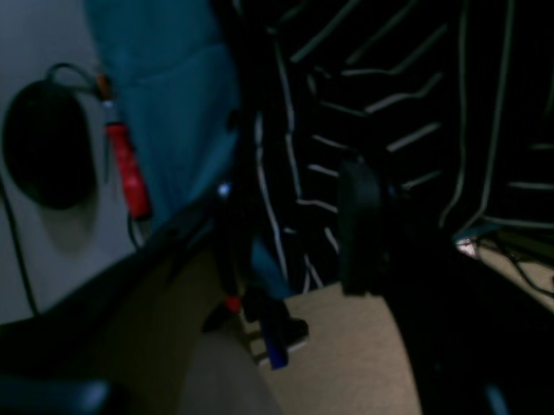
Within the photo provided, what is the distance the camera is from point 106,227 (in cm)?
30.4

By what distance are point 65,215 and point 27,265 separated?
0.231 feet

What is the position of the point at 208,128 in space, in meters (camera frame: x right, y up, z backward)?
(-0.056, 0.066, -0.268)

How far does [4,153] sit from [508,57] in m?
0.400

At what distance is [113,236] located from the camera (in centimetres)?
30.3

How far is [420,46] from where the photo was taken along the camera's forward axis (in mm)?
217

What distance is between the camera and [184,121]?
0.272 metres

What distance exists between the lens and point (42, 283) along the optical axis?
12.95 inches

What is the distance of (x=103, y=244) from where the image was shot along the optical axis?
307 mm

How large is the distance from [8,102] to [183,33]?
189 mm

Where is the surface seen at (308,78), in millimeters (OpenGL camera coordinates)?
(25, 99, -240)

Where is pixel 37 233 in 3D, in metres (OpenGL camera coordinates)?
(-0.231, -0.025, -0.325)

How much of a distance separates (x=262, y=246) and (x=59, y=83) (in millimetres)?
236

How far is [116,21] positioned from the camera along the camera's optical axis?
277 millimetres

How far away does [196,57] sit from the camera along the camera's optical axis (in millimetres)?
265

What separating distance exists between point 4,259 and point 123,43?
0.247 meters

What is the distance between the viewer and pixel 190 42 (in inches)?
10.44

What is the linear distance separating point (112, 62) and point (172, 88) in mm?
59
